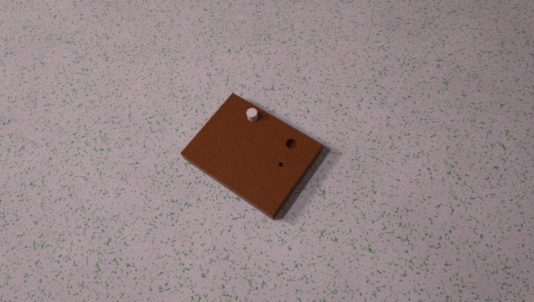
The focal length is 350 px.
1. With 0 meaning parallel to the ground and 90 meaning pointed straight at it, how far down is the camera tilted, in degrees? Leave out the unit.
65
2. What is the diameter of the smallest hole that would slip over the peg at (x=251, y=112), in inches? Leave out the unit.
0.4
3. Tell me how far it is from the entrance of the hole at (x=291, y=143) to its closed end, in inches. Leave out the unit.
0.3
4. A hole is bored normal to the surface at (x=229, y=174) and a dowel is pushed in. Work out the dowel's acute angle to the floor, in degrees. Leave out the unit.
90
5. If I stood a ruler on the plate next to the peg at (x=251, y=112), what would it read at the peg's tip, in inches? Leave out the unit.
0.3
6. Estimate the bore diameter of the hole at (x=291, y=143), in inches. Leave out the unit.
0.4
